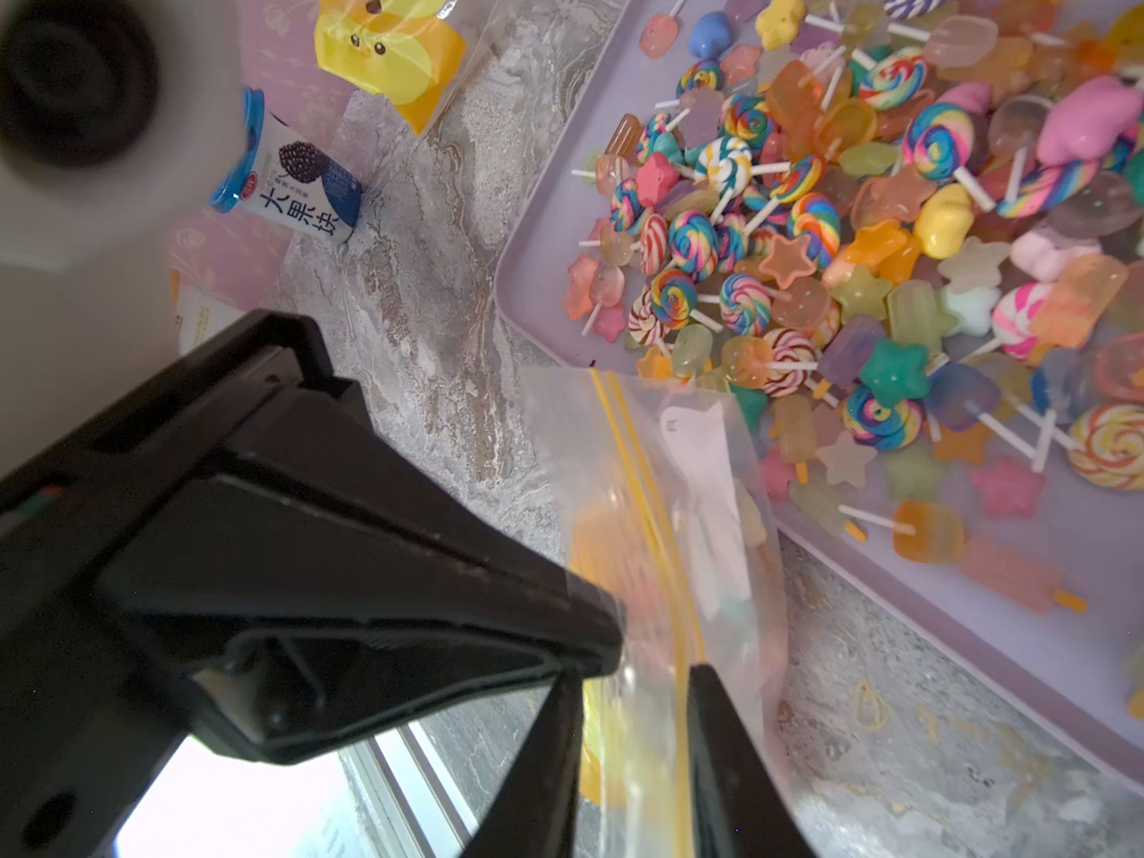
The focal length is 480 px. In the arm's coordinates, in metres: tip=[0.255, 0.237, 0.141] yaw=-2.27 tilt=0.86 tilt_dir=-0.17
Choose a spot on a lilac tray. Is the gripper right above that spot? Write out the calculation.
Lilac tray: pixel (1122, 540)
Spot straight below the gripper: (649, 687)
Gap right in the picture ≈ 0.109 m
Gap up in the picture ≈ 0.030 m
Picture right, in the arm's axes = (cos(yaw), sin(yaw)) = (cos(-2.27), sin(-2.27)) = (-0.644, -0.765)
Picture up, in the arm's axes = (-sin(yaw), cos(yaw)) = (0.765, -0.644)
Move = gap right × picture right + gap up × picture up = 0.109 × (-0.644, -0.765) + 0.030 × (0.765, -0.644) = (-0.047, -0.103) m
Target = tip + move = (0.255, 0.237) + (-0.047, -0.103) = (0.208, 0.134) m
Distance to move = √((-0.047)² + (-0.103)²) = 0.113 m
Lined up (within 0.02 m)? 0.113 ≥ 0.02, so no
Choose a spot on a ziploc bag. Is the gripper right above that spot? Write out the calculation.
Ziploc bag: pixel (396, 44)
Spot straight below the gripper: (649, 687)
Gap right in the picture ≈ -0.240 m
Gap up in the picture ≈ 0.364 m
Picture right, in the arm's axes = (cos(yaw), sin(yaw)) = (cos(-2.27), sin(-2.27)) = (-0.644, -0.765)
Picture up, in the arm's axes = (-sin(yaw), cos(yaw)) = (0.765, -0.644)
Move = gap right × picture right + gap up × picture up = -0.240 × (-0.644, -0.765) + 0.364 × (0.765, -0.644) = (0.433, -0.051) m
Target = tip + move = (0.255, 0.237) + (0.433, -0.051) = (0.688, 0.186) m
Distance to move = √(0.433² + (-0.051)²) = 0.436 m
Lined up (within 0.02 m)? 0.436 ≥ 0.02, so no
